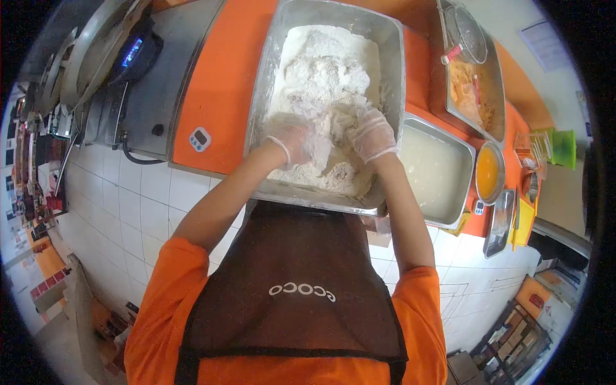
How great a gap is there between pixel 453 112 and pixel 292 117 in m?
0.436

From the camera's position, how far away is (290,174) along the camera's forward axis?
493 mm

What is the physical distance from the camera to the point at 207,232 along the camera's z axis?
0.993 feet

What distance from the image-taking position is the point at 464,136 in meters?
0.482

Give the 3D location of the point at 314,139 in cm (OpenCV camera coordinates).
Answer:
(4.0, -11.8, 43.5)

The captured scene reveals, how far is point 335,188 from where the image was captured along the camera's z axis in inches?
19.46

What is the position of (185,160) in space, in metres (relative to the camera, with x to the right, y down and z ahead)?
(-0.350, -0.098, 0.544)

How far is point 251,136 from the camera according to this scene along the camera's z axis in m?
0.384

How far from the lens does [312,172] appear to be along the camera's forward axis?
0.481 m

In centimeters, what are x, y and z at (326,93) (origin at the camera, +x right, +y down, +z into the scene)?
(7.5, -24.8, 45.2)

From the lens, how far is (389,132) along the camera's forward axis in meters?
0.358

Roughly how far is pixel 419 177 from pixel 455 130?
0.824 feet

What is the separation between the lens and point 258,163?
34.3cm

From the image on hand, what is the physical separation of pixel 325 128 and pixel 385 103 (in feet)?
0.584

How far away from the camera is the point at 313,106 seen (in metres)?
0.461
